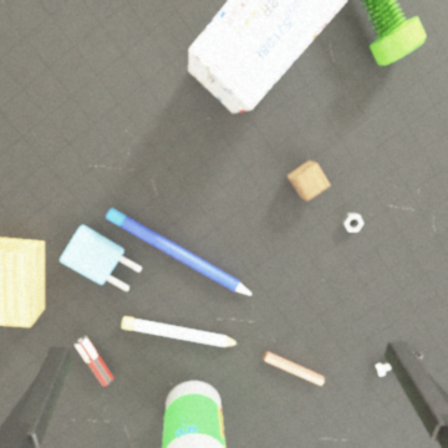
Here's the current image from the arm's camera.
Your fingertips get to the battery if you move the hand 3.9 inches to the left, 5.7 inches down and 5.3 inches forward.
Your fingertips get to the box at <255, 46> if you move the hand 0.8 inches to the right, 3.5 inches up and 4.5 inches forward.
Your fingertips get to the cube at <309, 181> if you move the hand 2.7 inches to the right, 0.0 inches up and 6.3 inches forward.
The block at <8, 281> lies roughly 8.1 inches from the fingertips.
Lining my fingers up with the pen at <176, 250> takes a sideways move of 1.1 inches to the left.
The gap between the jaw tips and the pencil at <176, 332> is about 7.5 inches.
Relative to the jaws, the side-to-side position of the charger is 3.5 inches to the left.
